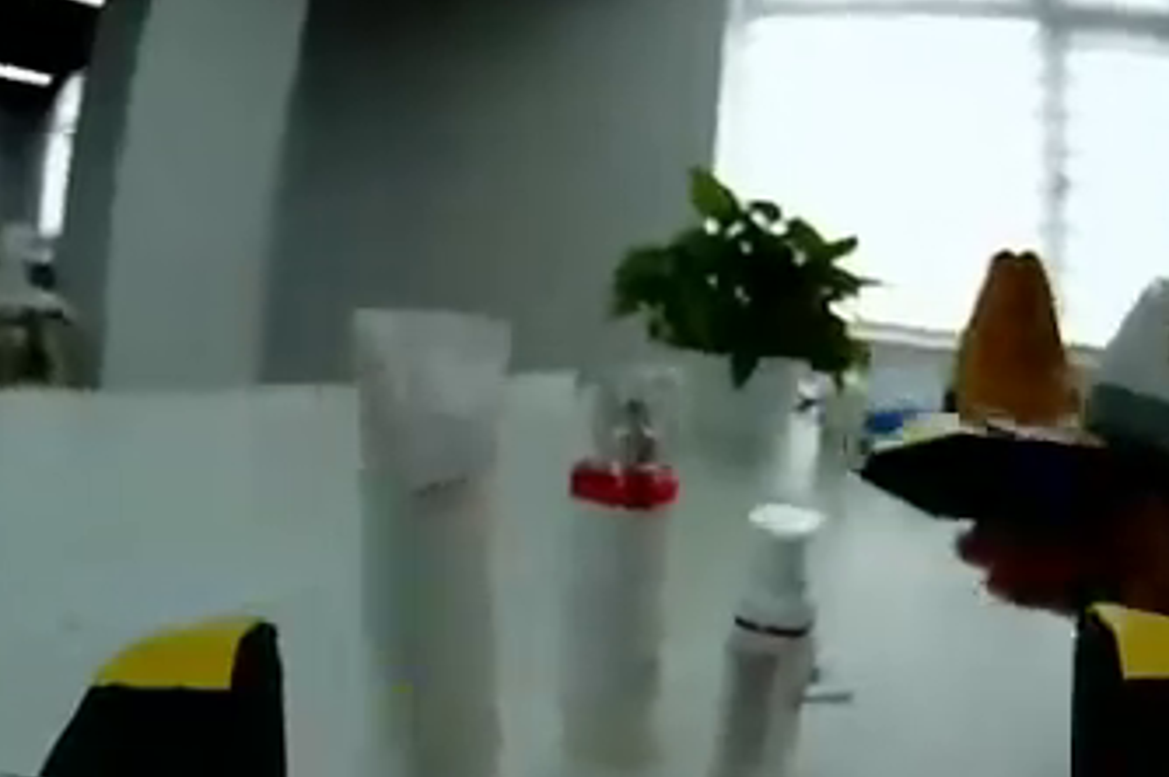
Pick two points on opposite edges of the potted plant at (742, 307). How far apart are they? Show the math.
Actual size ≈ 30.9 cm
Edges: (662, 242), (834, 381)
Size in the image = sqrt((834 - 662)^2 + (381 - 242)^2) = 221 px
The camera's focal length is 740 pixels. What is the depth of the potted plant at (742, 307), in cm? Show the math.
Depth = focal length * actual size / size in the image = 740 * 30.9 / 221 = 103.5 cm
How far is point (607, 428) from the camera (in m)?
0.283
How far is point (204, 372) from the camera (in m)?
2.393
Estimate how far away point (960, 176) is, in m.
2.211
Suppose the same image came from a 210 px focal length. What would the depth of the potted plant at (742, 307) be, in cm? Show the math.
Depth = focal length * actual size / size in the image = 210 * 30.9 / 221 = 29.4 cm
